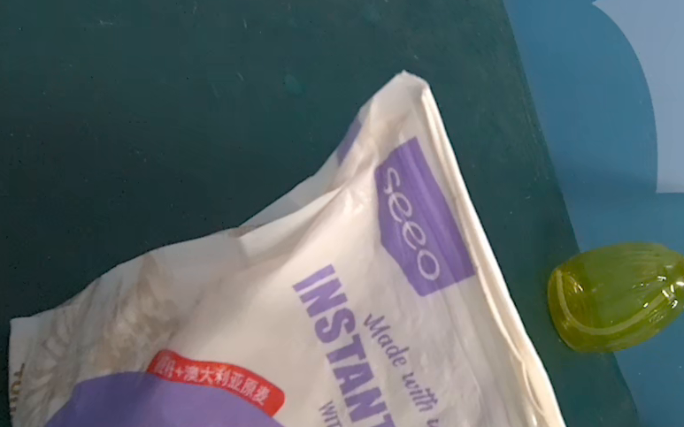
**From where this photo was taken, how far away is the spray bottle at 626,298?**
48.8 centimeters

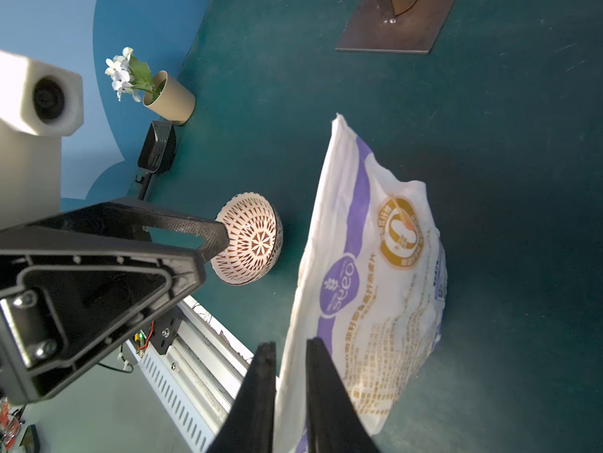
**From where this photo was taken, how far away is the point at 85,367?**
10.7 centimeters

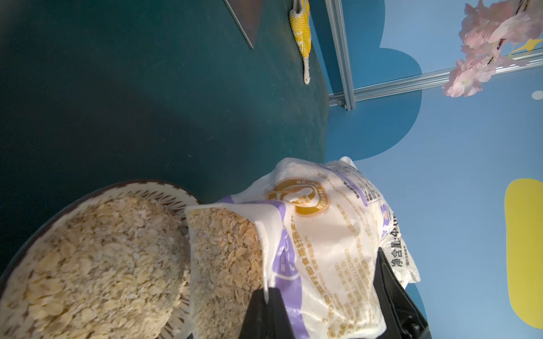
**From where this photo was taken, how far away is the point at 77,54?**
12.1 centimeters

